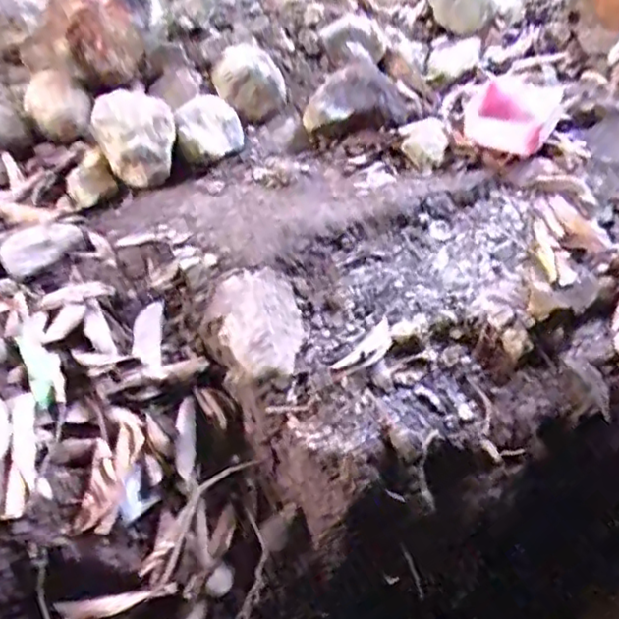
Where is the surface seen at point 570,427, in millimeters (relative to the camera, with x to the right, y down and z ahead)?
(324, 147, 818)

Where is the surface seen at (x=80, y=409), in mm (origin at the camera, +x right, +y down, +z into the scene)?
(-247, 107, 711)

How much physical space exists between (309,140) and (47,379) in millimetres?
506

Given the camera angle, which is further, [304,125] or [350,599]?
[304,125]

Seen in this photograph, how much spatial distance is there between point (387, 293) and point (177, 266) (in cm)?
26.1

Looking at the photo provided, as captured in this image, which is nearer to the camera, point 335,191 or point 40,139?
point 335,191

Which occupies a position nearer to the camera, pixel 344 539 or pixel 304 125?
pixel 344 539

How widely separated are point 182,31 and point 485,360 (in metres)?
0.723

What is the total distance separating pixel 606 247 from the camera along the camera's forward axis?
2.795 feet

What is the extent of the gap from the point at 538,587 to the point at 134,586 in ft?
1.964

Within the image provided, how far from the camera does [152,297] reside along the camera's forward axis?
800mm

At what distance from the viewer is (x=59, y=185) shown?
37.31 inches

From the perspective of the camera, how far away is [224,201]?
870mm

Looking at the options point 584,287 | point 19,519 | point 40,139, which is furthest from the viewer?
point 40,139

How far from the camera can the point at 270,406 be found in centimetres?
70.9

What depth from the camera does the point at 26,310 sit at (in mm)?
779

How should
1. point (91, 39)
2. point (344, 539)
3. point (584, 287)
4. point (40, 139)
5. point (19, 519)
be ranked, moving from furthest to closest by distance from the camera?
1. point (40, 139)
2. point (91, 39)
3. point (584, 287)
4. point (344, 539)
5. point (19, 519)

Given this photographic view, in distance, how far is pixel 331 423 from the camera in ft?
2.336

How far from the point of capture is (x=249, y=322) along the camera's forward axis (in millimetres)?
737

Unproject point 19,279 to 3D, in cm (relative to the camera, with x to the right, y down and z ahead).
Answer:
(-36.2, -3.7, 82.3)

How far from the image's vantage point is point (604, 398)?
0.801 meters

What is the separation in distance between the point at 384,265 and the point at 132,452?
14.48 inches

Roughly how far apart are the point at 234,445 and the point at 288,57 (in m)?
0.624
